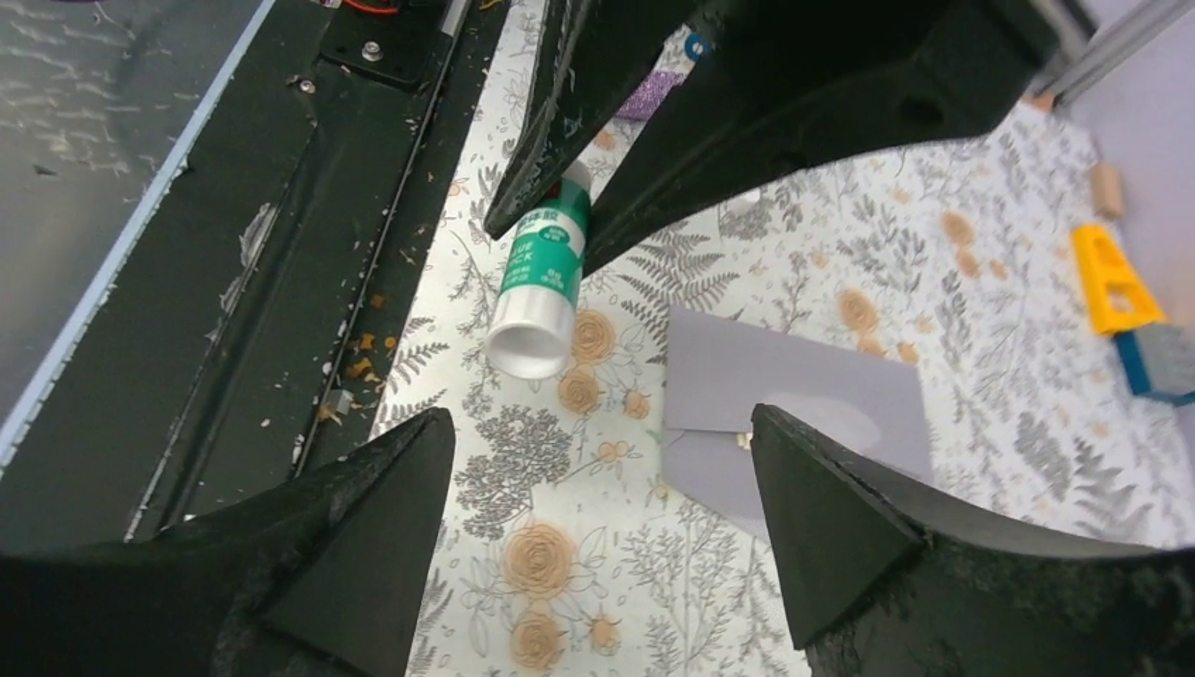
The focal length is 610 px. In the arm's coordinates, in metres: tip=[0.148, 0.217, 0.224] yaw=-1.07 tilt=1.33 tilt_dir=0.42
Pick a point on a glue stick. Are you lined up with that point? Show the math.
Glue stick: pixel (529, 339)
Going straight down, the gripper lands at: (481, 539)
Offset right in the image ≈ -0.021 m (measured parallel to the ground, though from here the point appears right of the landing spot)
Offset up in the image ≈ 0.013 m
Image right, in the arm's axes = (cos(yaw), sin(yaw)) = (cos(-1.07), sin(-1.07)) = (0.480, -0.877)
Image up, in the arm's axes = (-sin(yaw), cos(yaw)) = (0.877, 0.480)
Move = offset right × image right + offset up × image up = -0.021 × (0.480, -0.877) + 0.013 × (0.877, 0.480) = (0.001, 0.025) m
New position = tip + move = (0.148, 0.217) + (0.001, 0.025) = (0.149, 0.242) m
Distance to move = √(0.001² + 0.025²) = 0.025 m
Lined up (within 0.02 m)? 0.025 ≥ 0.02, so no
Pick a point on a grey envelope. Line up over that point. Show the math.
Grey envelope: pixel (740, 366)
Going straight down, the gripper lands at: (481, 539)
Offset right in the image ≈ 0.175 m
Offset up in the image ≈ 0.128 m
Image right, in the arm's axes = (cos(yaw), sin(yaw)) = (cos(-1.07), sin(-1.07)) = (0.480, -0.877)
Image up, in the arm's axes = (-sin(yaw), cos(yaw)) = (0.877, 0.480)
Move = offset right × image right + offset up × image up = 0.175 × (0.480, -0.877) + 0.128 × (0.877, 0.480) = (0.196, -0.092) m
New position = tip + move = (0.148, 0.217) + (0.196, -0.092) = (0.344, 0.125) m
Distance to move = √(0.196² + (-0.092)²) = 0.217 m
Lined up before moving (within 0.02 m)? 0.217 ≥ 0.02, so no
